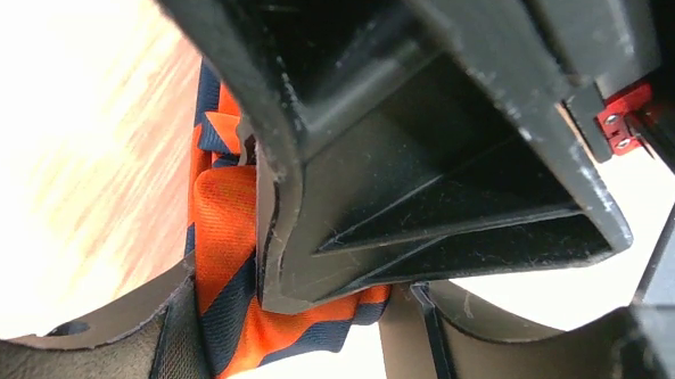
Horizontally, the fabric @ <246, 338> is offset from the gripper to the left.
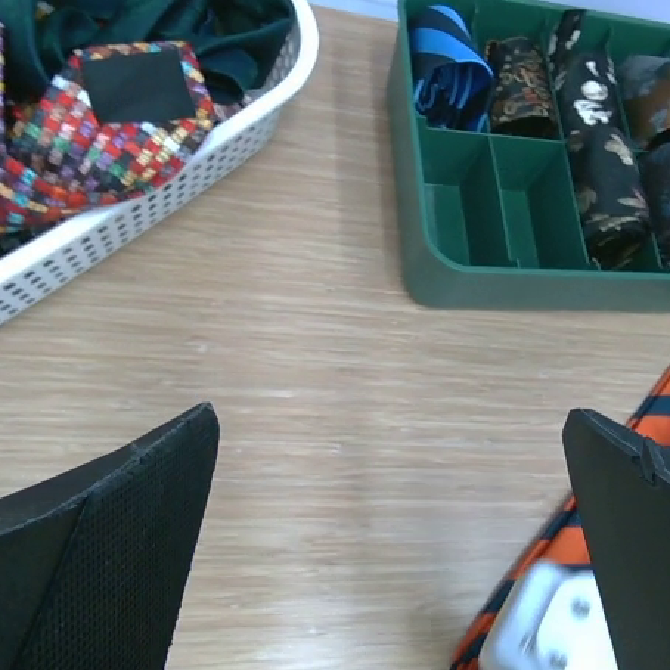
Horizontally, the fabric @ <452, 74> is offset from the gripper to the right.
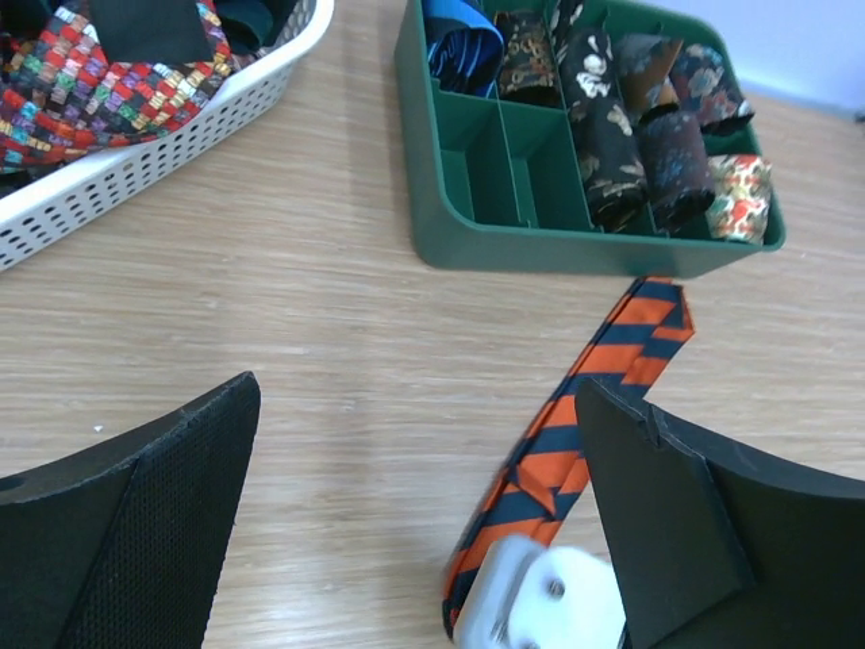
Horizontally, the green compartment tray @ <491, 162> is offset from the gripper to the right.
